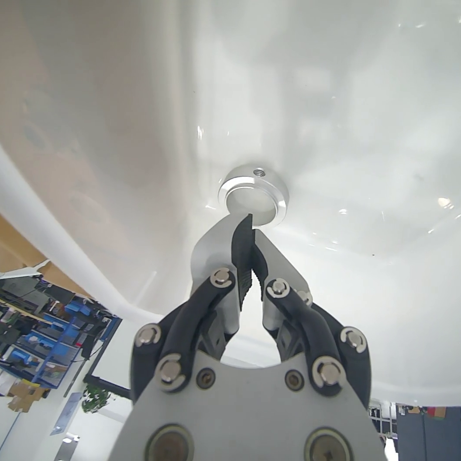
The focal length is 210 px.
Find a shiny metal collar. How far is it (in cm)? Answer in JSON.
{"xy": [254, 194], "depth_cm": 13.9}
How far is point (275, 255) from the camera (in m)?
0.11
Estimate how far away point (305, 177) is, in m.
0.13
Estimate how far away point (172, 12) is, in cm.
8.7
